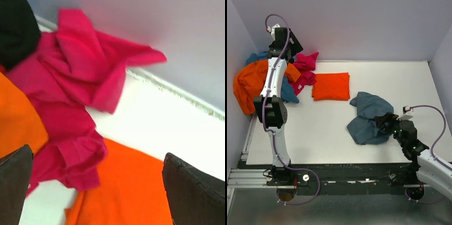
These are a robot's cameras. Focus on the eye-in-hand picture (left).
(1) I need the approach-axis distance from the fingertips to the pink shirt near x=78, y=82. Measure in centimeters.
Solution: 15.2 centimeters along the approach axis.
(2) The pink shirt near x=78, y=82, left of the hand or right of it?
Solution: The answer is left.
